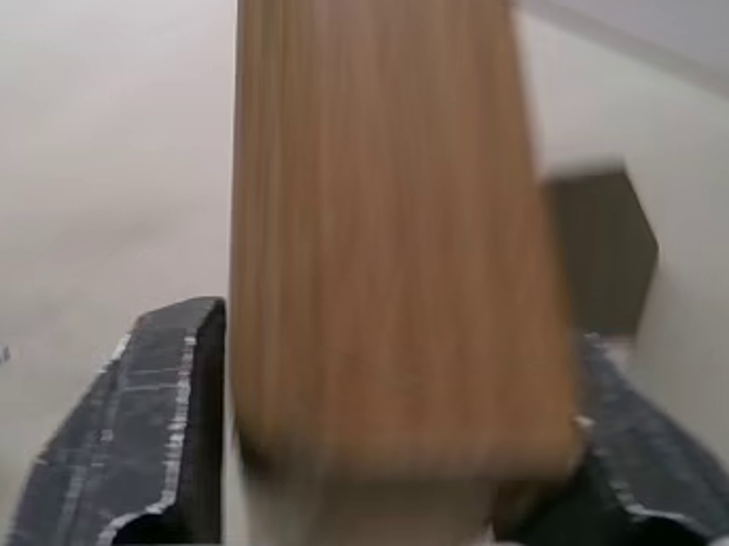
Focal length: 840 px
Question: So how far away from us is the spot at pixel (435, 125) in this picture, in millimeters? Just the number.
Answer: 83

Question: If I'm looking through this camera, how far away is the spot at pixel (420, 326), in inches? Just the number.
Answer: 2.8

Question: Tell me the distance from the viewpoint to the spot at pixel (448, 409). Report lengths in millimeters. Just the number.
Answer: 69

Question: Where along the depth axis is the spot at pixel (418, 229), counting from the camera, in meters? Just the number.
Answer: 0.077

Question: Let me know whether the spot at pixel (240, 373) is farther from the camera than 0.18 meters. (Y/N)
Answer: N

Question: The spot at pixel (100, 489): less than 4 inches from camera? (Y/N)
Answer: Y

